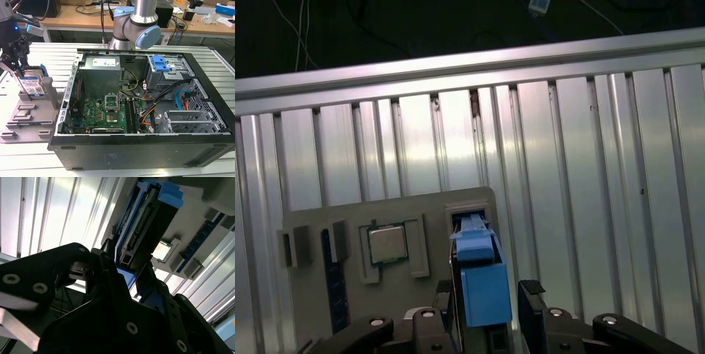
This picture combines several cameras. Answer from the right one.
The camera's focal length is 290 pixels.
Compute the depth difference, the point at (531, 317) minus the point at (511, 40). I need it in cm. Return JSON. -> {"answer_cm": -100.9}
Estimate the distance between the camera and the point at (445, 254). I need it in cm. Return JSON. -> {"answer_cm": 28.0}
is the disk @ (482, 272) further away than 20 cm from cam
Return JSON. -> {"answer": false}
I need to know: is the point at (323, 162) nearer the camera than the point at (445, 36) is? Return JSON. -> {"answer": true}
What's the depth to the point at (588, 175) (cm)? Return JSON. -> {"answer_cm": 29.5}
